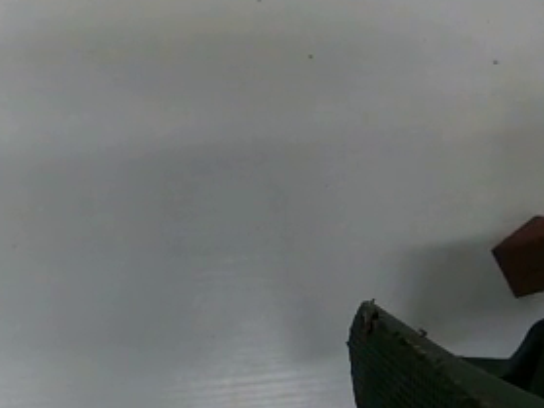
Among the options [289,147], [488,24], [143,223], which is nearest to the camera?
[143,223]

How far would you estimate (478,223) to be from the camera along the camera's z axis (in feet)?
1.226

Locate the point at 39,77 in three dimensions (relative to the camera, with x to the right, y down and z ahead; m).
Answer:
(-0.090, -0.049, 0.289)

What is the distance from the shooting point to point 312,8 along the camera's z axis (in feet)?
1.076

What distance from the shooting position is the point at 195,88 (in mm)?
313

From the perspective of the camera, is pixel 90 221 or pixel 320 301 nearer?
pixel 90 221

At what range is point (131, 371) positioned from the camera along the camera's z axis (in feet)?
1.044

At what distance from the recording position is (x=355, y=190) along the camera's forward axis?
1.137 ft

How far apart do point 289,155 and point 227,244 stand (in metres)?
0.047

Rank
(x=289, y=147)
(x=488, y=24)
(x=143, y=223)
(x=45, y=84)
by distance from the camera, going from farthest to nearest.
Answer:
(x=488, y=24) → (x=289, y=147) → (x=143, y=223) → (x=45, y=84)

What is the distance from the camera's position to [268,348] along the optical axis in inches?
13.42

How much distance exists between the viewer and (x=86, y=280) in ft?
1.003

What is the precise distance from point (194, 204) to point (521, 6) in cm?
17.5

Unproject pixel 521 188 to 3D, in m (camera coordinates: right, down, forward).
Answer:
(0.115, -0.007, 0.380)

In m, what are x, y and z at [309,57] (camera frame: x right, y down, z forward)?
(0.015, -0.061, 0.330)

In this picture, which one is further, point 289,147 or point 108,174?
point 289,147

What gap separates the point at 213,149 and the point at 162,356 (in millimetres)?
90

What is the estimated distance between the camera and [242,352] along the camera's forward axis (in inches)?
13.26

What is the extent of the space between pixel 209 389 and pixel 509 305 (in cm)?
15.4

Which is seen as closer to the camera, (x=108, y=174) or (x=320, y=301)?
(x=108, y=174)

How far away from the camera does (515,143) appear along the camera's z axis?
37.5cm

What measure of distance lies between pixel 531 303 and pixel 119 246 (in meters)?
0.206

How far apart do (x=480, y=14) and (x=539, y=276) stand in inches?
4.83
